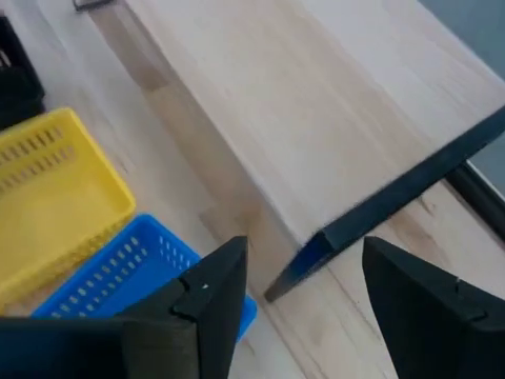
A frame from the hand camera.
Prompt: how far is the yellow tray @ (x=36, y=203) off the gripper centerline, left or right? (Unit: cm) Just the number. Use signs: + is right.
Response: -22.2

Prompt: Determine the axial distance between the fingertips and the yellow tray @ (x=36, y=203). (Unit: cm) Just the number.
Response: 18.2

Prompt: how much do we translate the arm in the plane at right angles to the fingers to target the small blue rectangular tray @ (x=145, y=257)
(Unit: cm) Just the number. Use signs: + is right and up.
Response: -12.2, -10.2

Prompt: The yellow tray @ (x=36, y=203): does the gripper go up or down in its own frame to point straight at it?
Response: down

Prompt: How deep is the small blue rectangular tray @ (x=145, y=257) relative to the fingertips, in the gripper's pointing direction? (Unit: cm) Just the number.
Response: 16.0

